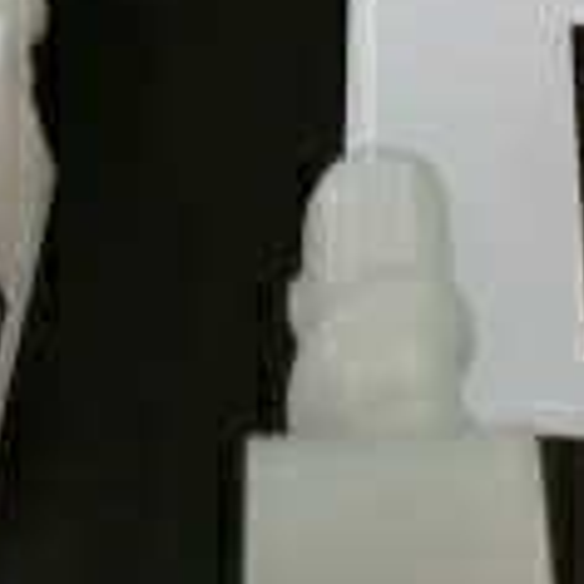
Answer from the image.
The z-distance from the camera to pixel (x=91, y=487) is 6.2 in.
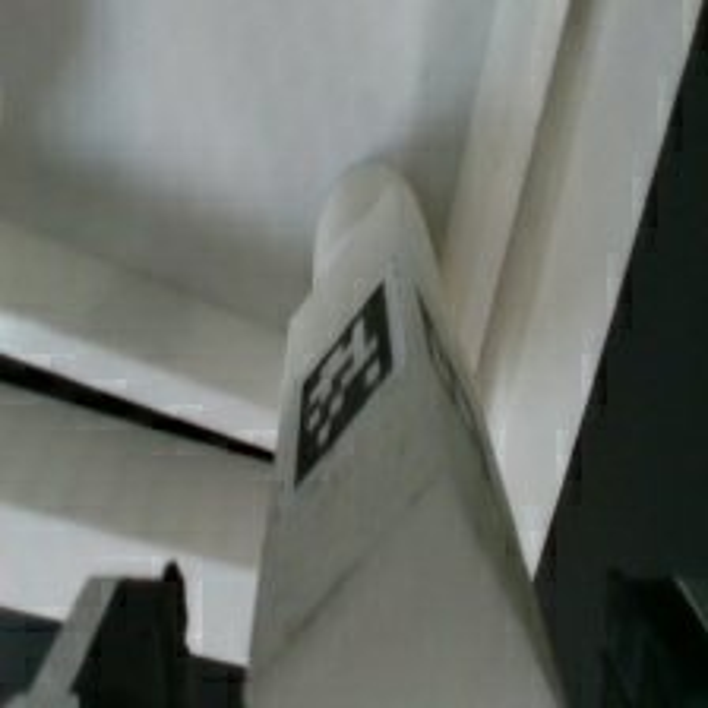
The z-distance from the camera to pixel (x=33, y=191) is 5.2 in.
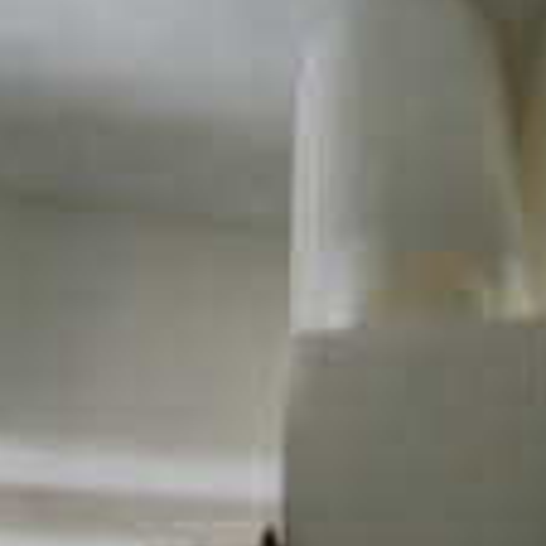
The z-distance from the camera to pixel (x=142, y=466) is 4.7 in.
